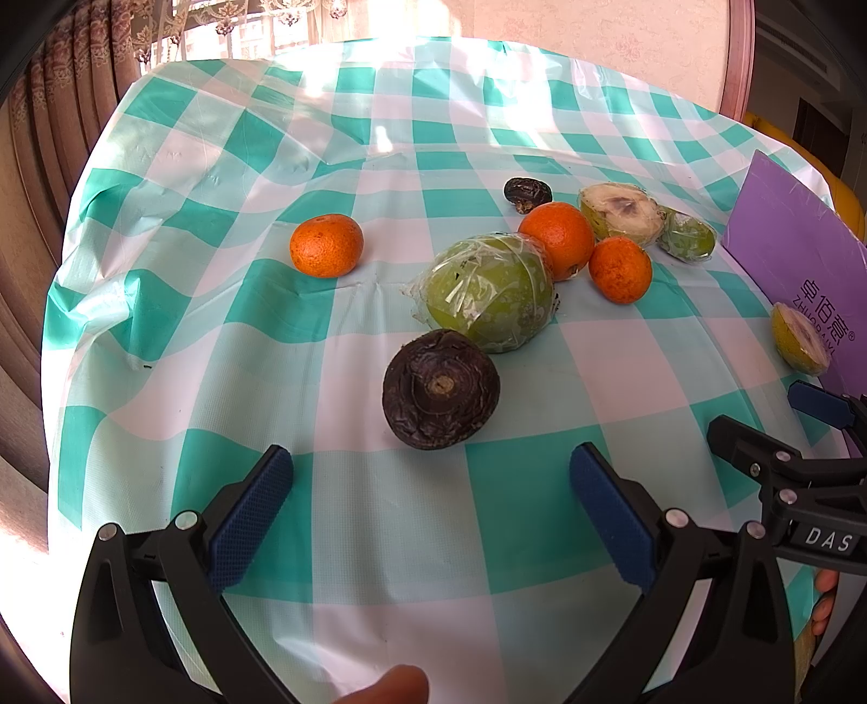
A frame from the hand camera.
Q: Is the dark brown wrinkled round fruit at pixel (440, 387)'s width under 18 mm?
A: No.
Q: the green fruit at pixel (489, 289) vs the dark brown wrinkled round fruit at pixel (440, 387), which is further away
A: green fruit
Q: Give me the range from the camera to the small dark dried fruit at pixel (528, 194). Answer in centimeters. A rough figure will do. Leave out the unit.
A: 21
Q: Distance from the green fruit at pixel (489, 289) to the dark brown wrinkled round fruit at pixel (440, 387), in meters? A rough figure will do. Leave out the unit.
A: 0.05
